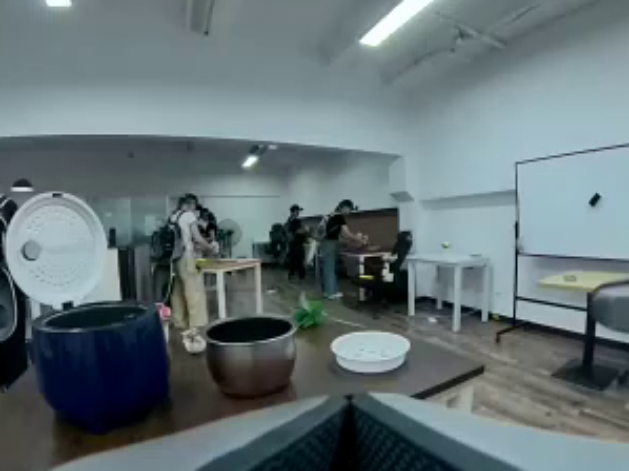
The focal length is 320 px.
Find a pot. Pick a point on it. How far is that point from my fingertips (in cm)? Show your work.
Where the fingertips would meet: pixel (364, 382), depth ≈ 11.0 cm
Pot: pixel (253, 354), depth ≈ 62.0 cm
Ahead = object depth − fingertip depth = 62.0 − 11.0 = 51.0 cm
Right of the fingertips ≈ -19.1 cm
Down from the fingertips ≈ 19.0 cm
Total distance = √(ahead² + right² + down²) = √(51.0² + (-19.1)² + 19.0²) = 57.7 cm
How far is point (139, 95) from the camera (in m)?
2.805
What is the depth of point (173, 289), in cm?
304.3
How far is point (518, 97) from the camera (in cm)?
282.6
